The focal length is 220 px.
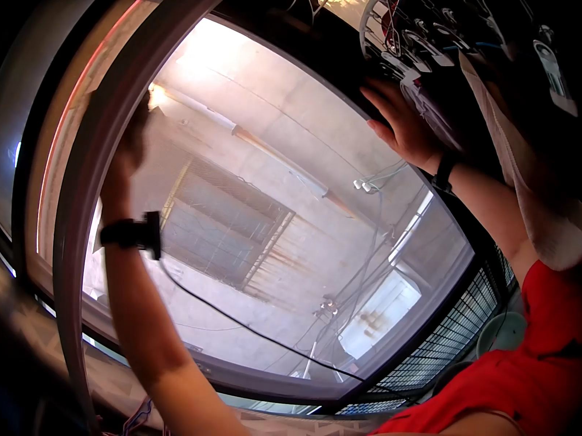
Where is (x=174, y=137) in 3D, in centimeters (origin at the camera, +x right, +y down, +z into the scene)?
(-93.7, -66.6, 155.4)

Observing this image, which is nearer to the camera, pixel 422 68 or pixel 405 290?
pixel 422 68

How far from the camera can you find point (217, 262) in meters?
1.964

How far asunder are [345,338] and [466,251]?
2.308 m

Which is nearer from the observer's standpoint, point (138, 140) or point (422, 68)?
point (422, 68)

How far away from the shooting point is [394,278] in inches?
92.60

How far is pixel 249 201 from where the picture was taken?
1.894 metres

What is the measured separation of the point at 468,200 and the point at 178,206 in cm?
195.1

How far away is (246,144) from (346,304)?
70.61 inches

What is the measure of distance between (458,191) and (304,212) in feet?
5.658

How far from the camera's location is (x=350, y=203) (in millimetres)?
2009

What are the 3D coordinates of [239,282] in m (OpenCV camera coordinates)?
(-0.501, 0.624, 2.075)

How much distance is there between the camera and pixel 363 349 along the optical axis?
2.320 m

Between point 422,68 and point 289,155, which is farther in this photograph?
point 289,155

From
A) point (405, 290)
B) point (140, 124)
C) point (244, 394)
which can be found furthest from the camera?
point (405, 290)

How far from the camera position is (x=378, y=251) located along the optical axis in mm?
2080

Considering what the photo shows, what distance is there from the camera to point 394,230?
2.099 metres

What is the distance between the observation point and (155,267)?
1.648 meters

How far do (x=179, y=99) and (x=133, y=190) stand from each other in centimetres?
105.8

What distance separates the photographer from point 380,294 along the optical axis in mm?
2409

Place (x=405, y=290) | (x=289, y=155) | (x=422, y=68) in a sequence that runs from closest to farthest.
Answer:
(x=422, y=68), (x=289, y=155), (x=405, y=290)

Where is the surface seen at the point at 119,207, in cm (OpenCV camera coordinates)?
(-22.1, -1.6, 22.8)

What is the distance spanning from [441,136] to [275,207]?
169.9cm
